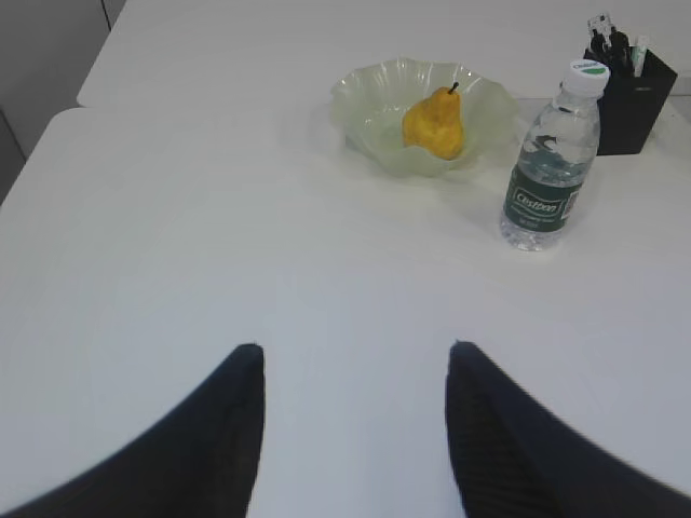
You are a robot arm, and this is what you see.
**Need the bottle's length. Use millimetres. Reply in plain English.**
It measures roughly 176 mm.

